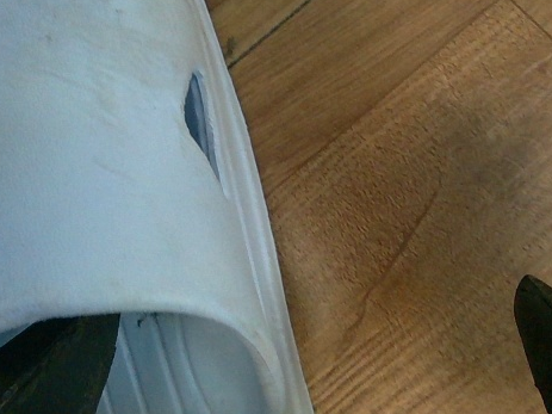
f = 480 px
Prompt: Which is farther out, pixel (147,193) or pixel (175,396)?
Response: Of the two, pixel (147,193) and pixel (175,396), the farther is pixel (175,396).

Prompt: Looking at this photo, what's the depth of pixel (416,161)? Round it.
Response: Pixel (416,161) appears at a camera distance of 0.15 metres.

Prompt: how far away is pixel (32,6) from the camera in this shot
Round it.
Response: Pixel (32,6) lies at roughly 0.09 metres from the camera.

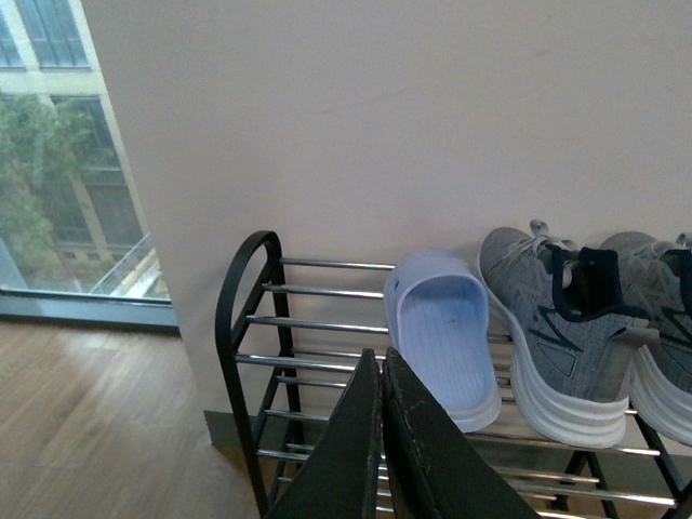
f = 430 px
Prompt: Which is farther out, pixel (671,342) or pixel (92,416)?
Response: Of the two, pixel (671,342) and pixel (92,416), the farther is pixel (92,416).

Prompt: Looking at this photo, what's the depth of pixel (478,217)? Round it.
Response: Pixel (478,217) appears at a camera distance of 0.53 metres.

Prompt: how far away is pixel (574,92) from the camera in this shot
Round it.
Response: Pixel (574,92) lies at roughly 0.45 metres from the camera.

